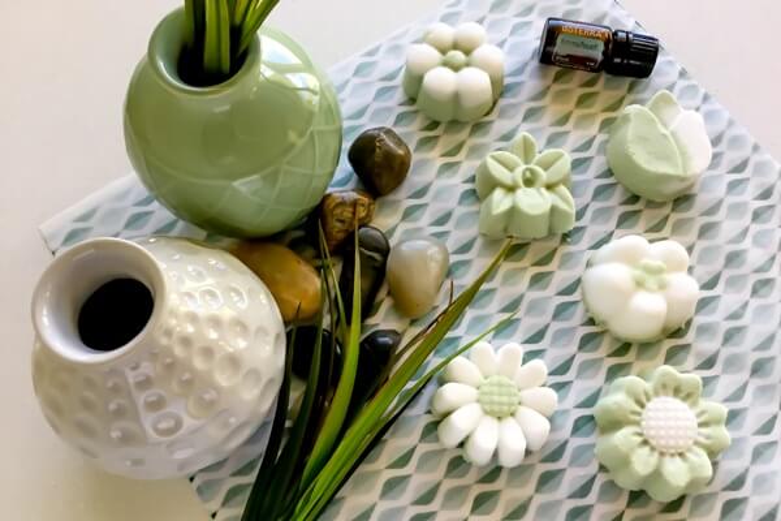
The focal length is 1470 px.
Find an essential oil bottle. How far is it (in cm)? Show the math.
Pixel: (598, 48)
Opposite edges: (540, 39), (655, 57)
Size in the image = √((655 - 540)² + (57 - 39)²) = 116 px
True size ≈ 5.8 cm
Distance = focal length × true size / size in the image = 1470 × 5.8 / 116 = 73.5 cm
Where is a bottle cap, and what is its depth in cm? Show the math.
Pixel: (631, 55)
Opposite edges: (605, 64), (657, 46)
Size in the image = √((657 - 605)² + (64 - 46)²) = 55 px
True size ≈ 2.7 cm
Distance = focal length × true size / size in the image = 1470 × 2.7 / 55 = 72.2 cm
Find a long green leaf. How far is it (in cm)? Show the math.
Pixel: (387, 397)
Opposite edges: (296, 517), (506, 244)
Size in the image = √((506 - 296)² + (517 - 244)²) = 344 px
True size ≈ 15.3 cm
Distance = focal length × true size / size in the image = 1470 × 15.3 / 344 = 65.4 cm
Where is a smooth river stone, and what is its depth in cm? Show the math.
Pixel: (369, 268)
Opposite edges: (348, 317), (372, 227)
Size in the image = √((372 - 348)² + (317 - 227)²) = 93 px
True size ≈ 4.4 cm
Distance = focal length × true size / size in the image = 1470 × 4.4 / 93 = 69.5 cm
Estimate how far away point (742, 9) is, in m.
0.793
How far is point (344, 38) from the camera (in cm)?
77.9
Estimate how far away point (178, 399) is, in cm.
60.1
